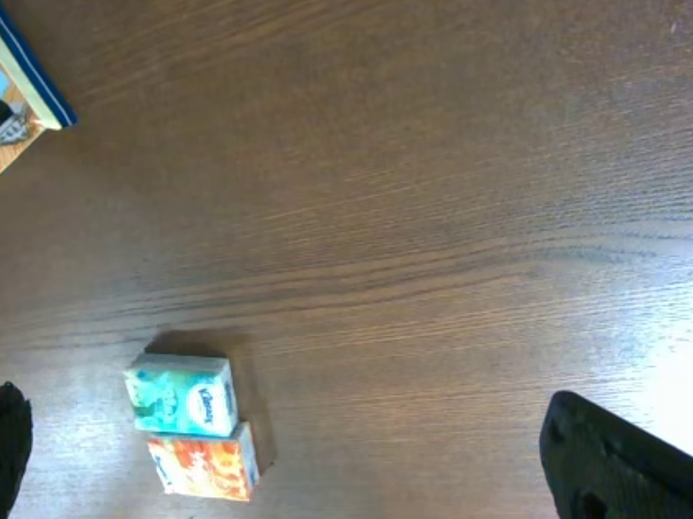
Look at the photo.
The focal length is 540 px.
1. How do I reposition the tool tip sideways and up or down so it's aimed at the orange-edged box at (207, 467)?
To center the orange-edged box at (207, 467) on the tool axis, the gripper moves 2.2 inches left and 9.8 inches down.
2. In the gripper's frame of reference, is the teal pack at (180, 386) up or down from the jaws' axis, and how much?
The up/down offset of the teal pack at (180, 386) from the tool axis, in the gripper frame, is 7.3 inches down.
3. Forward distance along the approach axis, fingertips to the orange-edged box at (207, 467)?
The gripper's remaining advance to be level with the orange-edged box at (207, 467) is 8.0 inches.
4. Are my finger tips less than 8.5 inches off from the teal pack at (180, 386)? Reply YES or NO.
NO
